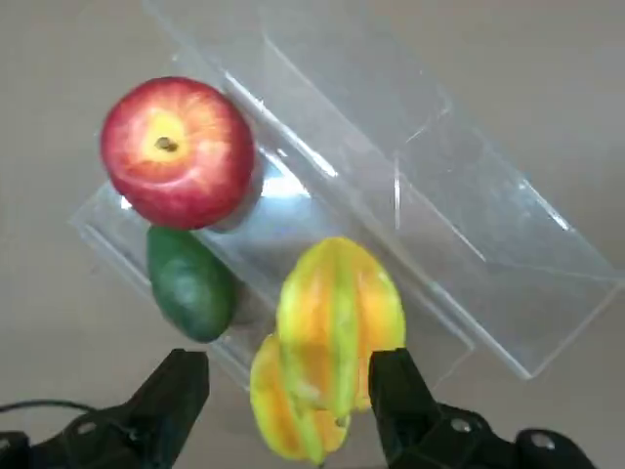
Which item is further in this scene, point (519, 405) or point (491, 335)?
point (519, 405)

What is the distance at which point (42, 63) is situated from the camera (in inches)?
12.88

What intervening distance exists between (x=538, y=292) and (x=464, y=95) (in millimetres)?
212

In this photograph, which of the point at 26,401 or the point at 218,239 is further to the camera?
the point at 26,401

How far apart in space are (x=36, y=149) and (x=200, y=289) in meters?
0.21

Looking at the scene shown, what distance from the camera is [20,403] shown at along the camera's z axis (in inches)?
13.63

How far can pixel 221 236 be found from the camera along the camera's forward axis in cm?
32.3

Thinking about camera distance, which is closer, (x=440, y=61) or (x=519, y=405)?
(x=440, y=61)

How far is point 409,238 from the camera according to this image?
350mm

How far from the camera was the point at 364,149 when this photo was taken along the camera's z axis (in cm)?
34.3

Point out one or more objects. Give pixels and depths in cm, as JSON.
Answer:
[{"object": "display platform", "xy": [469, 244], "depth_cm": 35.3}]

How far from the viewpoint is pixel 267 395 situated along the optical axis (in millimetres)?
272

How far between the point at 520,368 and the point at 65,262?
368 mm

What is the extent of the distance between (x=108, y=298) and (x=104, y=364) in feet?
0.21

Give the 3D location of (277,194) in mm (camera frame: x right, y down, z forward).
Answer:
(-34, -39, 340)

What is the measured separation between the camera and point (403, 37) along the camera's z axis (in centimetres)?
33.8

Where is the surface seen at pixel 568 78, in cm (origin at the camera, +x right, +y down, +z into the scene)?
(23.4, -14.8, 34.6)

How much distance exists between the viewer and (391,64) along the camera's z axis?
0.34 meters
